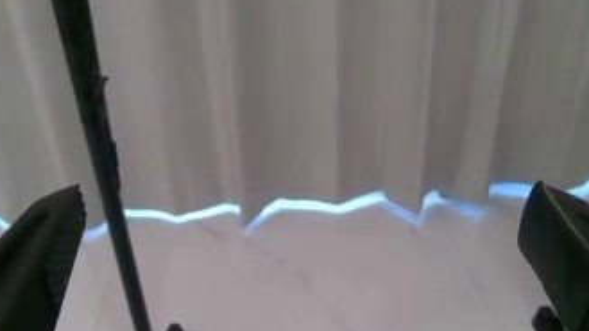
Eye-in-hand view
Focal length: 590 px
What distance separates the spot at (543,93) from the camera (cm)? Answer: 144
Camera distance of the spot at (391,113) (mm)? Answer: 1438
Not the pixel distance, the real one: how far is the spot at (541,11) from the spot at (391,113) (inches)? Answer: 15
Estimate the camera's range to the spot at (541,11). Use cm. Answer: 135
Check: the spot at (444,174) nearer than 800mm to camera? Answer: No
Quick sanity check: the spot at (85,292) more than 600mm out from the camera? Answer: Yes
